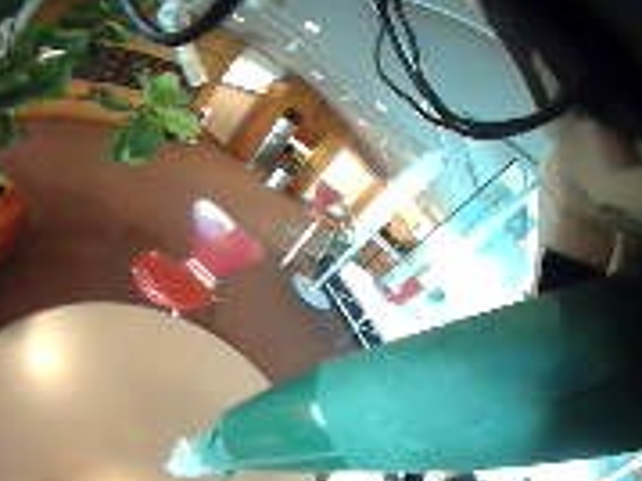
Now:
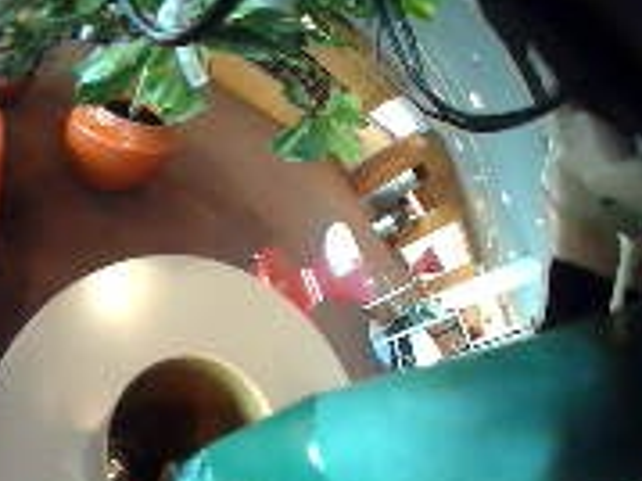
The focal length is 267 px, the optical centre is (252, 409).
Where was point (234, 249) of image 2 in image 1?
[124, 270]
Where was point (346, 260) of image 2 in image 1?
[218, 232]
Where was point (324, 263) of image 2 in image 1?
[203, 245]
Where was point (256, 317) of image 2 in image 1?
[102, 342]
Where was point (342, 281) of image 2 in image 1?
[224, 254]
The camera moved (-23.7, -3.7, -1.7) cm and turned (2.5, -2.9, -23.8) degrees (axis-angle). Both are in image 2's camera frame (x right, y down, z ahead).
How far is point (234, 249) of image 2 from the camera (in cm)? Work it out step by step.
In image 1: (124, 270)
Lens distortion: too large to triangulate
Depth ~ 179.5 cm
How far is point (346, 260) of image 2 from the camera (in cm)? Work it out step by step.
In image 1: (218, 232)
Lens distortion: too large to triangulate
Depth ~ 124.6 cm
